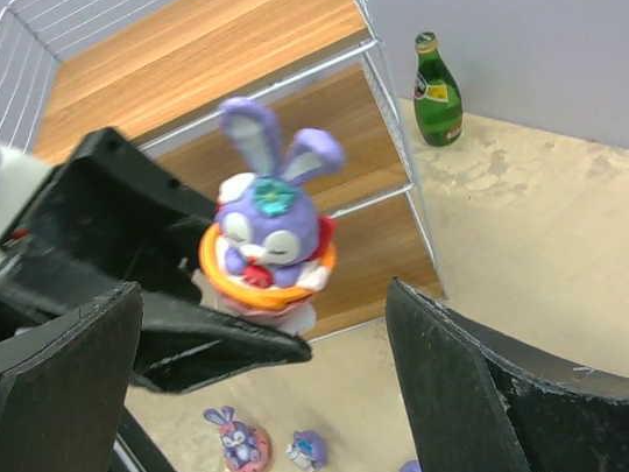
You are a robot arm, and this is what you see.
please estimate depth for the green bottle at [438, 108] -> 26.2 in
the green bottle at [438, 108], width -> 2.4 in
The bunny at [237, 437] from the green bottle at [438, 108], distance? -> 21.0 in
